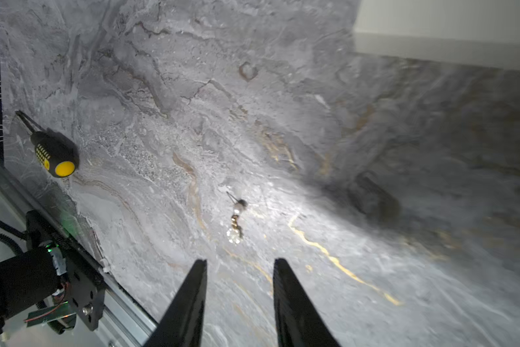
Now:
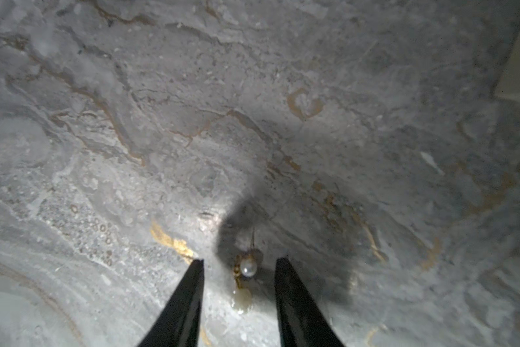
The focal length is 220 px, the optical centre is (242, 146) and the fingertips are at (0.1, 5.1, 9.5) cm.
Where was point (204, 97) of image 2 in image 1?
[196, 73]
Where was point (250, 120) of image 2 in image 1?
[220, 84]
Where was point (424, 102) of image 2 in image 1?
[315, 61]
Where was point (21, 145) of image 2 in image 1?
[111, 112]
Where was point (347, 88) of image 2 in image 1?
[271, 58]
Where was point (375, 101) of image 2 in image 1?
[287, 64]
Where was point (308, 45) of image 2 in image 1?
[249, 34]
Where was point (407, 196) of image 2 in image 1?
[308, 125]
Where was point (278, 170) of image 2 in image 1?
[235, 114]
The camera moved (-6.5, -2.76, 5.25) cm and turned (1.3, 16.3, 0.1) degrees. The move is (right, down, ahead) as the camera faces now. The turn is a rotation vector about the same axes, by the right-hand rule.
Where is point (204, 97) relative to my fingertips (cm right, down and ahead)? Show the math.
In image 1: (196, 73)
Lens distortion: small
Corrected for the turn = (196, 73) rotated by (-1.3, -16.3, -0.1) degrees = (125, 71)
Disparity in x = 125 − 204 = -79 px
Pixels from centre = 125 − 242 = -117 px
Depth = (focal length × move right − pixels from centre × move ahead) / disparity = (220 × (-6.5) − (-117) × 5.25) / (-79) = (-1430 − (-614.25)) / (-79) = -815.75 / (-79) = 10.3 cm
Right of the camera = (x − centre x) × depth / focal length = (204 − 242) × 10.3 / 220 = -1.8 cm
Down from the camera = (y − centre y) × depth / focal length = (97 − 146) × 10.3 / 220 = -2.3 cm
Offset = (right, down, depth) − fingertips = (-1.8, -2.3, 10.3) − (0.1, 5.1, 9.5) = (-1.9, -7.4, 0.8) cm
Between the fingers? no
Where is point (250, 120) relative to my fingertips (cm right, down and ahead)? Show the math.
In image 1: (220, 84)
Lens distortion: small
Corrected for the turn = (220, 84) rotated by (-1.3, -16.3, -0.1) degrees = (153, 85)
Disparity in x = 153 − 250 = -97 px
Pixels from centre = 153 − 242 = -89 px
Depth = (focal length × move right − pixels from centre × move ahead) / disparity = (220 × (-6.5) − (-89) × 5.25) / (-97) = (-1430 − (-467.25)) / (-97) = -962.75 / (-97) = 9.9 cm
Right of the camera = (x − centre x) × depth / focal length = (250 − 242) × 9.9 / 220 = 0.4 cm
Down from the camera = (y − centre y) × depth / focal length = (120 − 146) × 9.9 / 220 = -1.2 cm
Offset = (right, down, depth) − fingertips = (0.4, -1.2, 9.9) − (0.1, 5.1, 9.5) = (0.3, -6.3, 0.4) cm
Between the fingers? no
